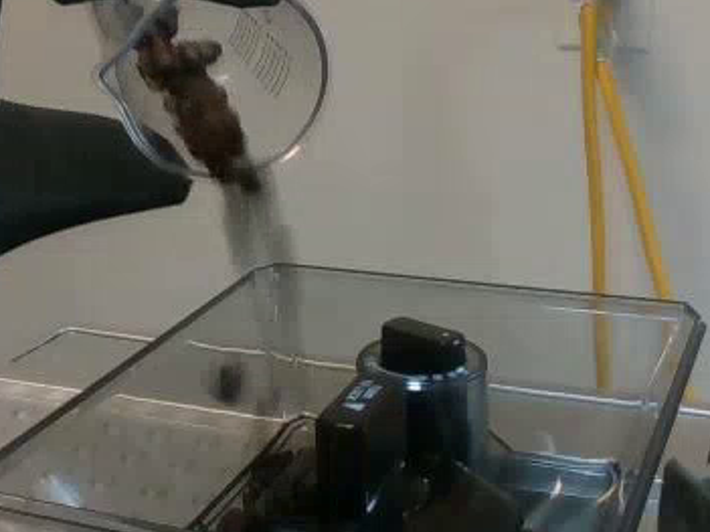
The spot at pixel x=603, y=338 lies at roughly 14.3 inches from the camera.
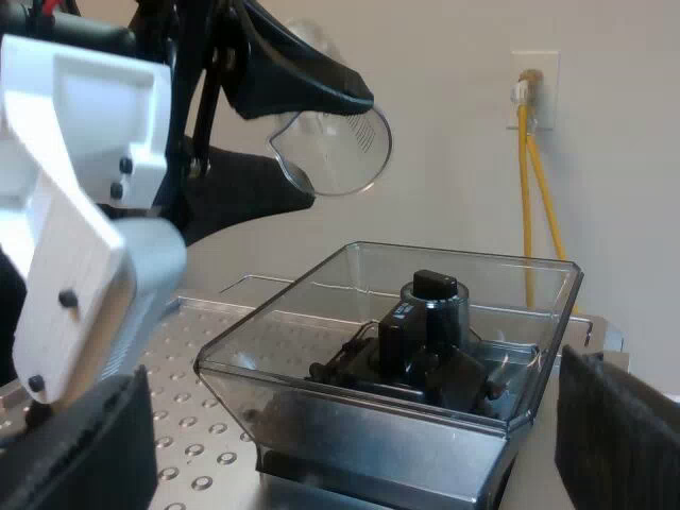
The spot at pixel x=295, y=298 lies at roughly 13.8 inches from the camera.
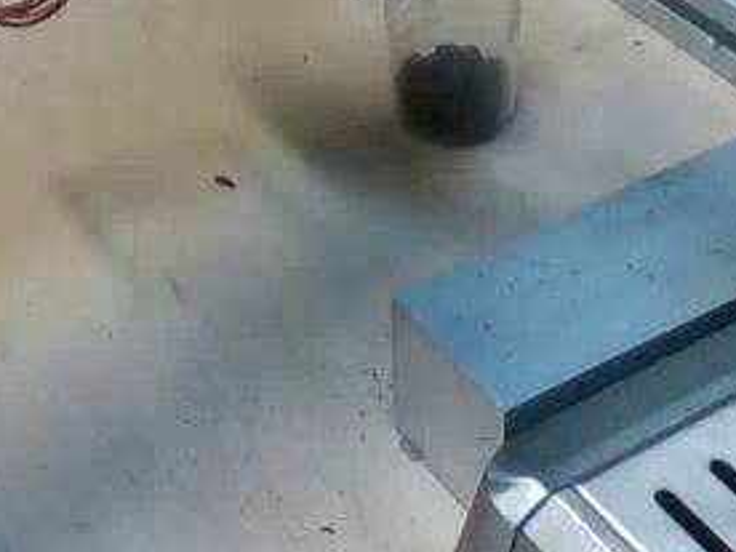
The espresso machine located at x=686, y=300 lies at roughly 16.1 inches from the camera.
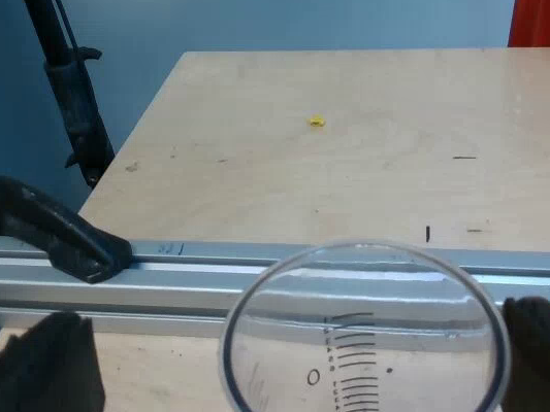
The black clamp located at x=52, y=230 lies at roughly 10.3 inches from the camera.
